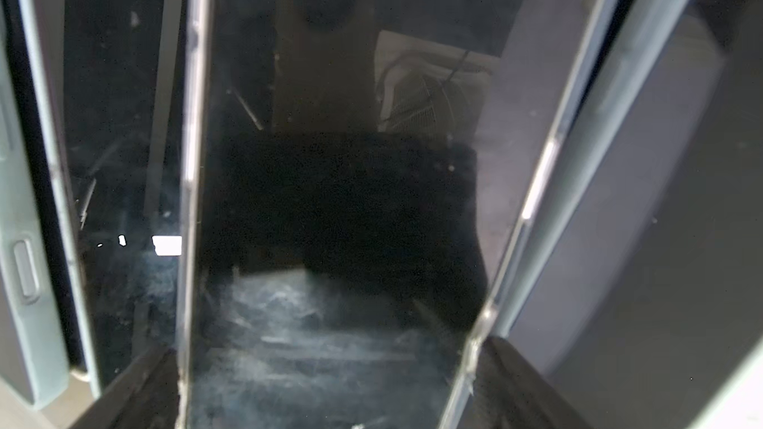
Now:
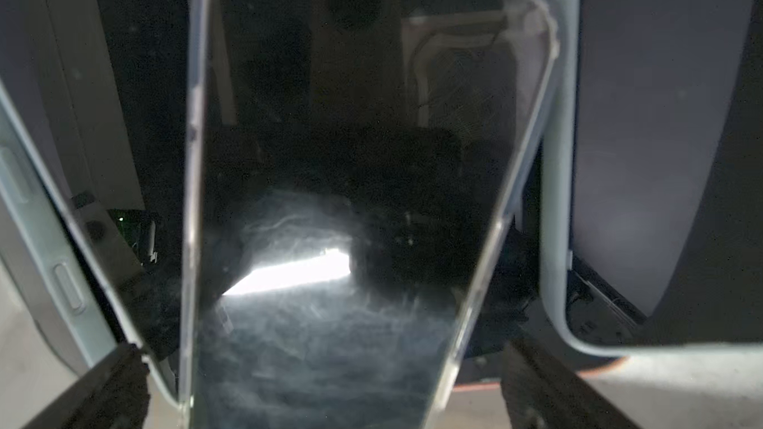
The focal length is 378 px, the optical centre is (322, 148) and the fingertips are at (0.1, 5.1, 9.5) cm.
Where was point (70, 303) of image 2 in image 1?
[22, 289]
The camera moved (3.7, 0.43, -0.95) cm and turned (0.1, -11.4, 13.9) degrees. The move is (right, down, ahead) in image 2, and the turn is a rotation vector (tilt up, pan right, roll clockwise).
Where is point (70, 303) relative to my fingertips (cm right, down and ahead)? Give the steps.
Same point in image 1: (22, 289)
Lens distortion: small
Without the rotation = (22, 289) rotated by (-0.1, 11.4, -13.9) degrees = (164, 326)
Shift in x = 164 − 70 = 94 px
Pixels from centre = 164 − 322 = -158 px
Depth = (focal length × move right − pixels from centre × move ahead) / shift = (378 × 3.7 − (-158) × (-0.95)) / 94 = (1398.6 − 150.1) / 94 = 1248.5 / 94 = 13.3 cm
Right of the camera ≈ -8.9 cm
Down from the camera ≈ 5.1 cm
From the fingertips = (right, down, depth) − fingertips = (-8.9, 5.1, 13.3) − (0.1, 5.1, 9.5) = (-9.0, 0.0, 3.8) cm
Would the fingertips close on that exact spot? no
